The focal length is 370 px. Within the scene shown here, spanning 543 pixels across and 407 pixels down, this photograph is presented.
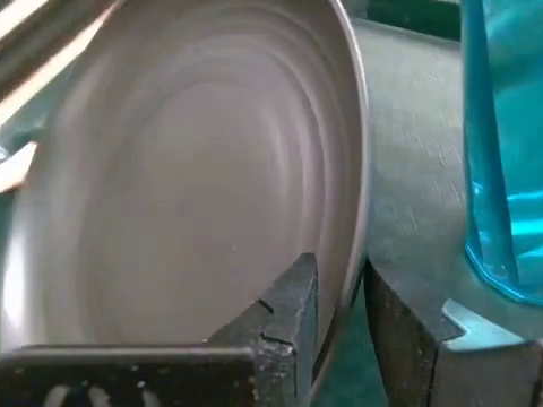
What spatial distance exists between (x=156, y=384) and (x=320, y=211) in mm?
104

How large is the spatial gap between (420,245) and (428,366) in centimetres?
12.4

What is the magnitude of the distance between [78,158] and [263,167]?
121 millimetres

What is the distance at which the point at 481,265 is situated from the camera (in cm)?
15.3

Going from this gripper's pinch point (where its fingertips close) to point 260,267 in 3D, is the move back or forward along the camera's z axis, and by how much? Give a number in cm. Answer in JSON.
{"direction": "forward", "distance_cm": 3.8}

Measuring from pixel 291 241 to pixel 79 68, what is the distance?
16.3 cm

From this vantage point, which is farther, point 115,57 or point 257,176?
point 115,57

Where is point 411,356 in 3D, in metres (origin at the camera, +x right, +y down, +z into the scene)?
(0.027, 0.029, 0.067)

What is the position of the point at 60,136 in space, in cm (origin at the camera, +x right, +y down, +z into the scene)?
(-11.8, -3.8, 21.7)

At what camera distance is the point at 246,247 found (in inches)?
5.97

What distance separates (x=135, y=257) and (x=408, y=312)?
146 mm

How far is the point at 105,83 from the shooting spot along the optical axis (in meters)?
0.21

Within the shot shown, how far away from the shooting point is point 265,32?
0.16 metres

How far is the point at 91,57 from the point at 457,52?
0.22 m

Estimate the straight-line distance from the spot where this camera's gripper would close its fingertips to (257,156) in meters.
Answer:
0.07

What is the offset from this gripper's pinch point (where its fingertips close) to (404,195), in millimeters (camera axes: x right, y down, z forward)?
(49, -23, 82)

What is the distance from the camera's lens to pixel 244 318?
6.6 centimetres

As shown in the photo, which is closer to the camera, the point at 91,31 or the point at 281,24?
the point at 281,24

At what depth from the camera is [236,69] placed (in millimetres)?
170

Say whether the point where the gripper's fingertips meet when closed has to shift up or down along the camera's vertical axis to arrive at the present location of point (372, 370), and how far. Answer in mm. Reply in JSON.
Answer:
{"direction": "down", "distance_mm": 56}

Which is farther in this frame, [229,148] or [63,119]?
[63,119]

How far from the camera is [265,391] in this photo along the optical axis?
37 mm

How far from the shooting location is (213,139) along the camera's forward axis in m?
0.17

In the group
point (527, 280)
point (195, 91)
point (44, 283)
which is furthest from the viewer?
point (44, 283)

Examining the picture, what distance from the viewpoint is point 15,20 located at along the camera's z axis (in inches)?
18.00

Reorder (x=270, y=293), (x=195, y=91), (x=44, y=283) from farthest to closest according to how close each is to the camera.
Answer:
(x=44, y=283), (x=195, y=91), (x=270, y=293)

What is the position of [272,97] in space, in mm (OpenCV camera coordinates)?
(1, -45, 157)
